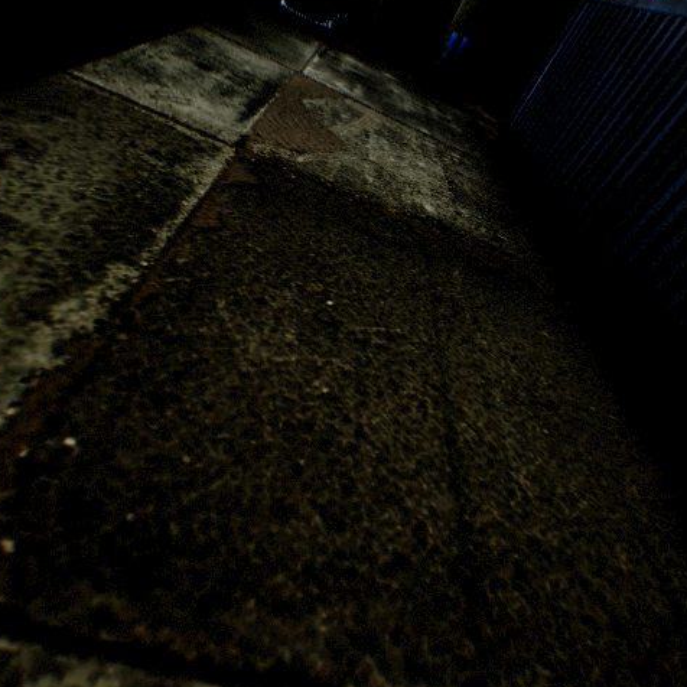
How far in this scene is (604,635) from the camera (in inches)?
94.9

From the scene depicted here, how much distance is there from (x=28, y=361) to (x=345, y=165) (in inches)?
182

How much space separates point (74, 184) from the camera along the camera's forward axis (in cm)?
330

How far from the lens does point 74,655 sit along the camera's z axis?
1480 millimetres

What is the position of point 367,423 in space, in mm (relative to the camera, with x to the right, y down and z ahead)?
(141, 484, 2791)

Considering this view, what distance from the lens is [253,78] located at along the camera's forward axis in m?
6.94

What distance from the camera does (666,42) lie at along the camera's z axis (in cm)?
603

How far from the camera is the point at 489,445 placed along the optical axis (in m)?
3.12

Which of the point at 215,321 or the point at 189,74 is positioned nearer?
the point at 215,321

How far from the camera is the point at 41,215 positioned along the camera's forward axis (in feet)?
9.56

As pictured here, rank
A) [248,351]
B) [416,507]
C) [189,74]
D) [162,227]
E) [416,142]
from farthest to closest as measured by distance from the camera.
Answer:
[416,142] > [189,74] > [162,227] > [248,351] > [416,507]

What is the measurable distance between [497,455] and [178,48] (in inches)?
272

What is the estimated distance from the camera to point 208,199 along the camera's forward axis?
390 cm

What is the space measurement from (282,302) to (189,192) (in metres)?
1.42

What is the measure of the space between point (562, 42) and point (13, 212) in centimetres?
1026

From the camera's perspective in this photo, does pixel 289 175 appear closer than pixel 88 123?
No

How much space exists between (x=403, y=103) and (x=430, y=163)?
11.3ft

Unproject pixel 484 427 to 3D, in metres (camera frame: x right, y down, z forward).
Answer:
(0.97, 0.58, 3.22)

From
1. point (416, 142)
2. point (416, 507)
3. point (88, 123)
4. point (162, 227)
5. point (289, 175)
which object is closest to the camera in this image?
point (416, 507)

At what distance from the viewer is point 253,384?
2.64 m

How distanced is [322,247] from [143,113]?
93.9 inches

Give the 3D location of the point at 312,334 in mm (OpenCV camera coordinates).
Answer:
(-217, -64, 3186)
